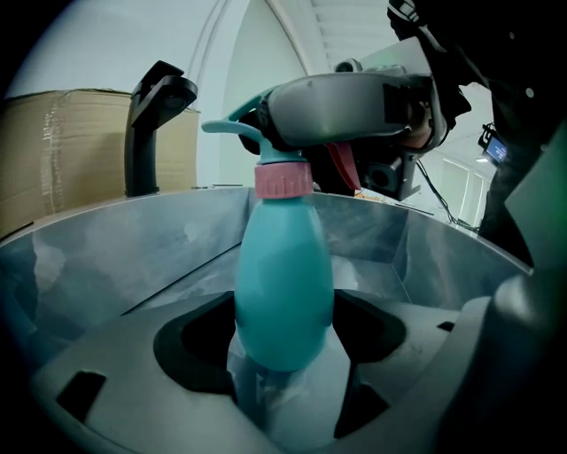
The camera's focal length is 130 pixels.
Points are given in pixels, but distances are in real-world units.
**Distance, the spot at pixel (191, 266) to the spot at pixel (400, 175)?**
Between the spot at pixel (191, 266) and the spot at pixel (400, 175), the distance is 30.0 centimeters.

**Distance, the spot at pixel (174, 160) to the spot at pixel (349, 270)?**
Between the spot at pixel (174, 160) and the spot at pixel (349, 270), the distance is 44.4 centimeters.

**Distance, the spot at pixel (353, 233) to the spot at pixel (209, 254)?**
Between the spot at pixel (353, 233) and the spot at pixel (209, 254), the distance is 28.5 centimeters.

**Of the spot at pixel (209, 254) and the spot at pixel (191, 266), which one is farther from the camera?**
Ranking the spot at pixel (191, 266) and the spot at pixel (209, 254) by depth, the farther comes out as the spot at pixel (209, 254).

